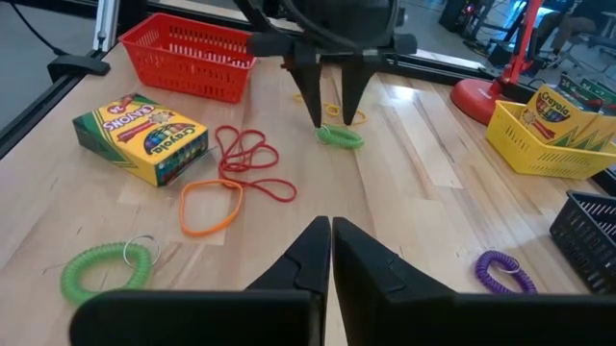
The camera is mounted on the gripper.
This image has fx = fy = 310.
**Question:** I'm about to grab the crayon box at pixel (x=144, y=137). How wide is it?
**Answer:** approx. 0.104 m

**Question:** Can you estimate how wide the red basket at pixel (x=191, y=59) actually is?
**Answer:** approx. 0.145 m

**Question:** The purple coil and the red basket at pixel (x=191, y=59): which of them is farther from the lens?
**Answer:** the red basket

